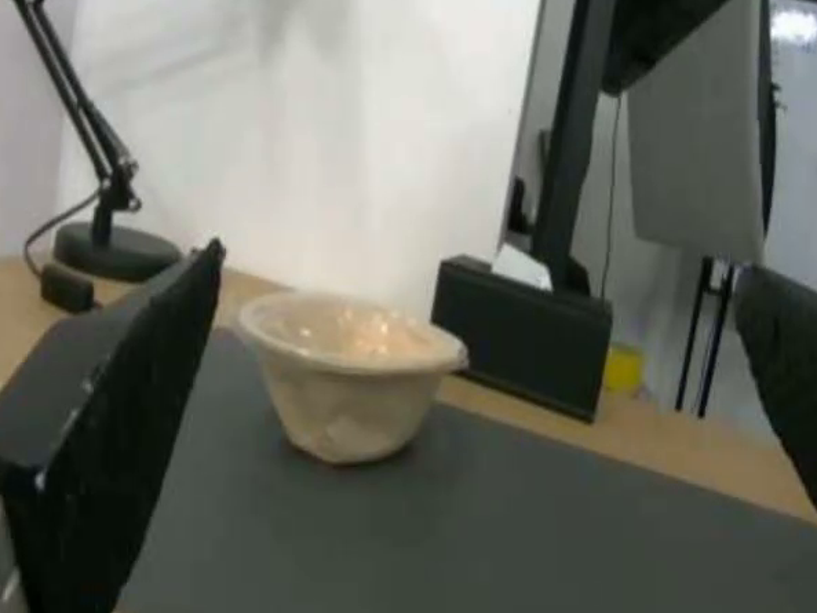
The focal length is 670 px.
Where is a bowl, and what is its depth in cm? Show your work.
Pixel: (349, 375)
Edge pixels: (251, 343), (427, 412)
Size in pixels = √((427 − 251)² + (412 − 343)²) = 189 px
Real size ≈ 13.4 cm
Distance from the camera = focal length × real size ÷ size in pixels = 670 × 13.4 ÷ 189 = 47.5 cm
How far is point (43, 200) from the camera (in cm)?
101.4
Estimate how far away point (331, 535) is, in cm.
40.7
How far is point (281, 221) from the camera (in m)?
0.980
